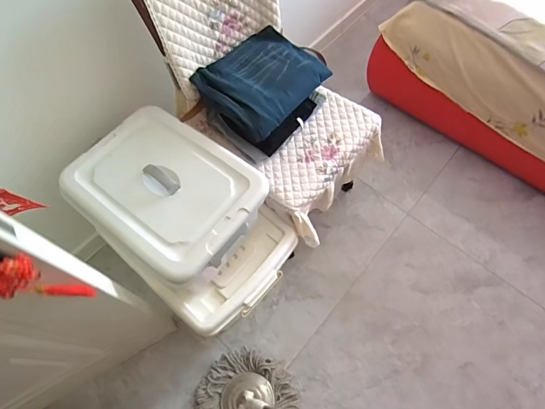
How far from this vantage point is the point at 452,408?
113.8 cm

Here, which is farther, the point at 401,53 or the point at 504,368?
the point at 401,53

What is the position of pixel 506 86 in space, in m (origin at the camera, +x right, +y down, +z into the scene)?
(0.767, -0.389, 1.220)

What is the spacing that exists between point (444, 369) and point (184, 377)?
84.0 centimetres

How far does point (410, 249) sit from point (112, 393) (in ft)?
3.637

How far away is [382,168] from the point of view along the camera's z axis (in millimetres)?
1536

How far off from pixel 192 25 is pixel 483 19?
91.1 cm

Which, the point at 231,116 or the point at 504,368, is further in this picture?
the point at 504,368

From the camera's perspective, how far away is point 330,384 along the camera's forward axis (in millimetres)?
1177

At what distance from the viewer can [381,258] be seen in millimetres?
1345

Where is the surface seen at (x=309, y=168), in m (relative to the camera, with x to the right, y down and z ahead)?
(0.102, -0.100, 1.026)

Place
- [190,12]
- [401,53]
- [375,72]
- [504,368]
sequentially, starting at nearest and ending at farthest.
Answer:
[190,12] < [504,368] < [401,53] < [375,72]

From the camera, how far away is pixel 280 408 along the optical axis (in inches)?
44.32

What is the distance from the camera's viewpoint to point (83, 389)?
1.208 metres

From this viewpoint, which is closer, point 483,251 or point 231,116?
point 231,116

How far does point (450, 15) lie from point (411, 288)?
92.3cm

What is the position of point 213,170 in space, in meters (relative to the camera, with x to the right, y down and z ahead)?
(-0.140, -0.079, 0.876)

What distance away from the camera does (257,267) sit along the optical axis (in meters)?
1.023

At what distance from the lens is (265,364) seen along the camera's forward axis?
3.853ft

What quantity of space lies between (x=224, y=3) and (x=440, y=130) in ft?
3.337

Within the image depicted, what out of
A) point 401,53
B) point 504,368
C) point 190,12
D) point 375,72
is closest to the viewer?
point 190,12

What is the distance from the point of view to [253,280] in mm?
1009

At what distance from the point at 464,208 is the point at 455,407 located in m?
0.708
